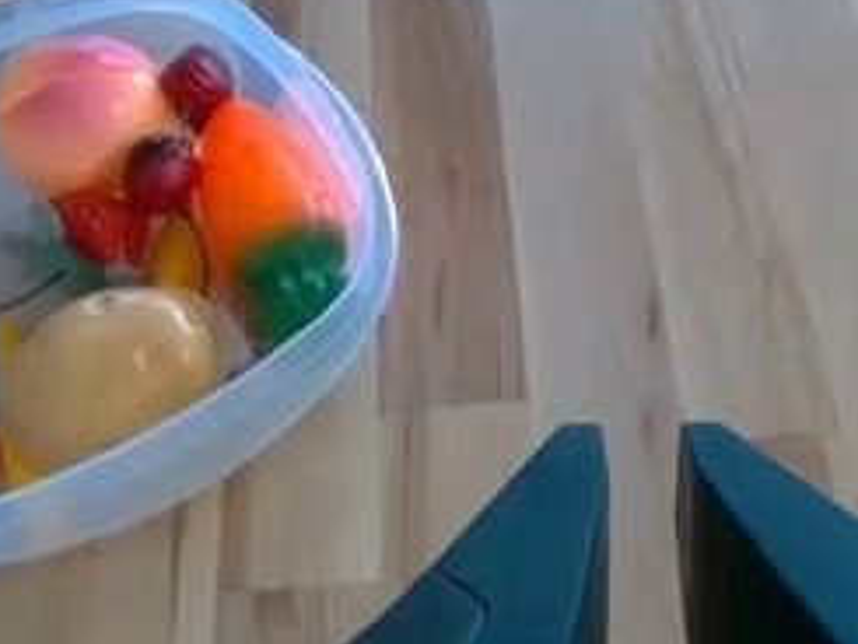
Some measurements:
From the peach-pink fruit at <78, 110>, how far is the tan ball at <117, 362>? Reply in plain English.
A straight line from the peach-pink fruit at <78, 110> to the tan ball at <117, 362> would be 0.089 meters long.

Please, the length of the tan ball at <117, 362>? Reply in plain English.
The true length of the tan ball at <117, 362>, not its pixel size, is 0.058 meters.

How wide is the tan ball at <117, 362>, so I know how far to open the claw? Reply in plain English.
A grasp on the tan ball at <117, 362> requires a jaw opening of about 0.038 meters.

